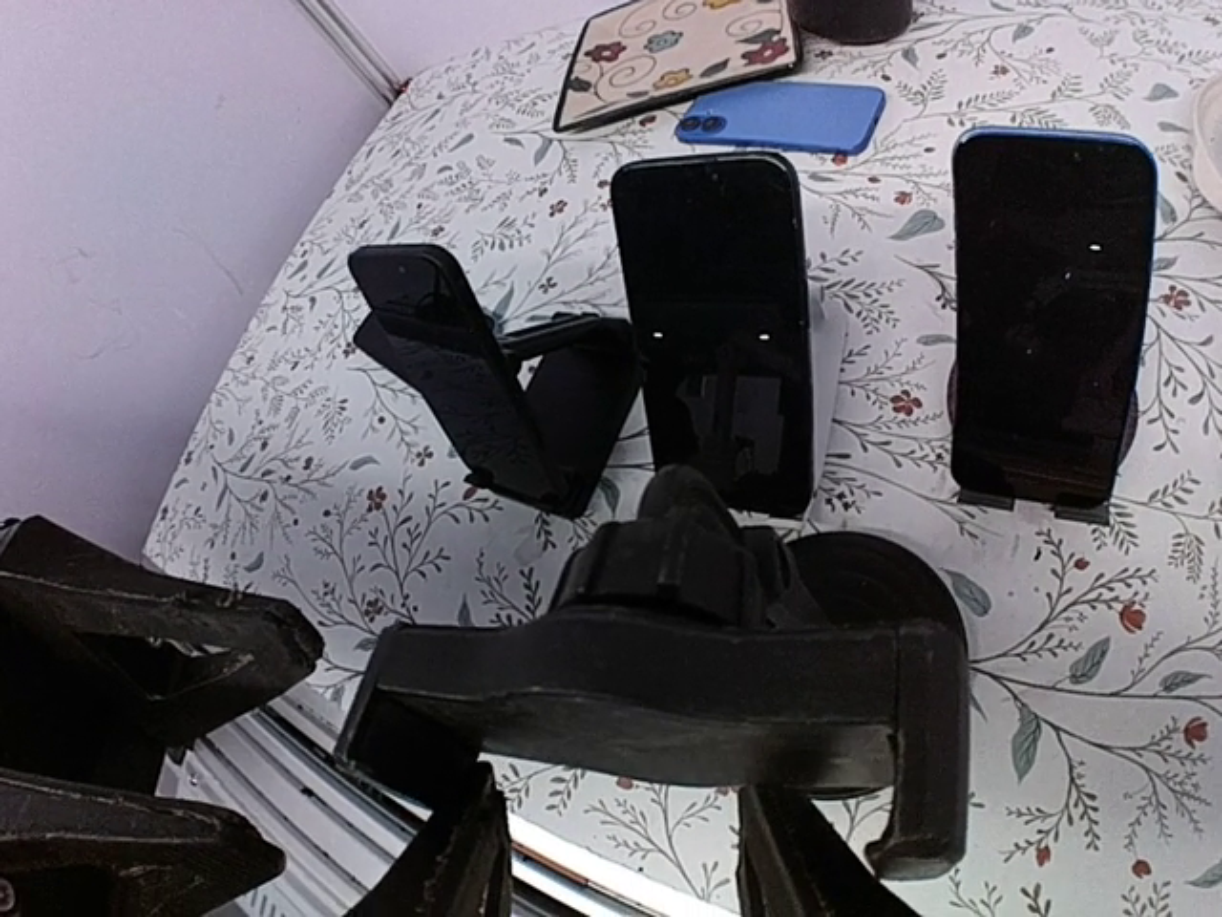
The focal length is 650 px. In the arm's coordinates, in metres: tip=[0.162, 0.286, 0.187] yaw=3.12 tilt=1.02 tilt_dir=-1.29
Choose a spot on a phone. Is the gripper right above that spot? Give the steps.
Phone: at (707, 224)
Spot straight below the gripper: (621, 787)
Error right in the picture ≈ 0.011 m
Error up in the picture ≈ 0.176 m
Picture right, in the arm's axes = (cos(yaw), sin(yaw)) = (cos(3.12), sin(3.12)) = (-1.000, 0.022)
Picture up, in the arm's axes = (-sin(yaw), cos(yaw)) = (-0.022, -1.000)
Move = error right × picture right + error up × picture up = 0.011 × (-1.000, 0.022) + 0.176 × (-0.022, -1.000) = (-0.015, -0.176) m
New position = tip + move = (0.162, 0.286) + (-0.015, -0.176) = (0.147, 0.110) m
Length of the move = √((-0.015)² + (-0.176)²) = 0.177 m
Lined up (within 0.02 m)? 0.177 ≥ 0.02, so no
